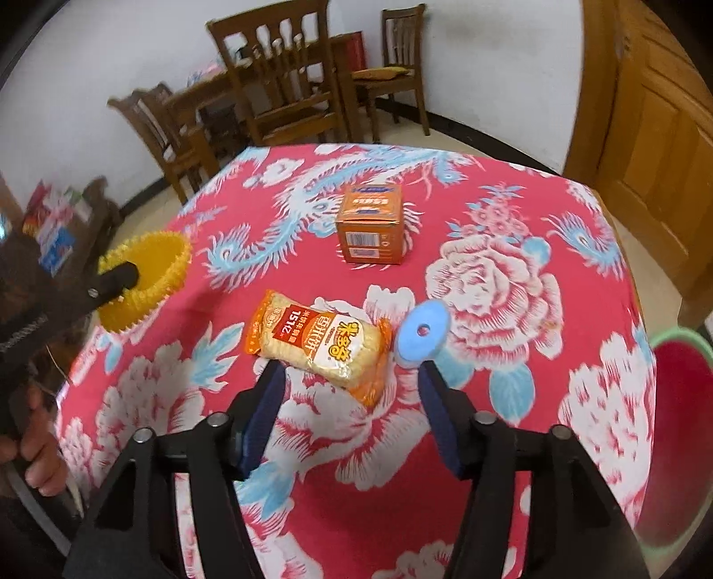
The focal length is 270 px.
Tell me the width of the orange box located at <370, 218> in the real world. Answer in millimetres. about 46 millimetres
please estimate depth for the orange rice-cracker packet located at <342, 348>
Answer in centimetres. about 15.0 centimetres
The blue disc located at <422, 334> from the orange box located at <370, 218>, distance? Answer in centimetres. about 8.3 centimetres
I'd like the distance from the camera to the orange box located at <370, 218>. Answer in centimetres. about 17.8 centimetres
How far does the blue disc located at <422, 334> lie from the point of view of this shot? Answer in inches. about 6.6 inches
